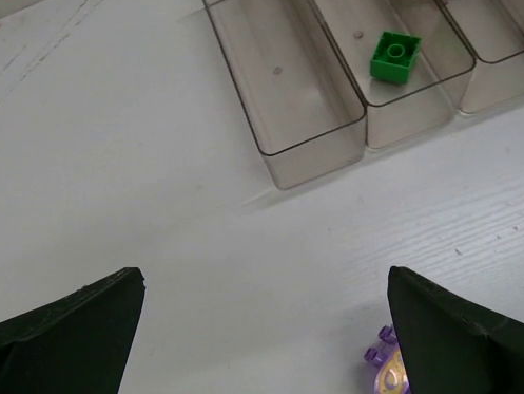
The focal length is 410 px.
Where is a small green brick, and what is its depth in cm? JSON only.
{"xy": [395, 55], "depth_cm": 33.4}
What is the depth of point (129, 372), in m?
0.307
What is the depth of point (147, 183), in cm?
35.6
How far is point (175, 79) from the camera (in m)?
0.386
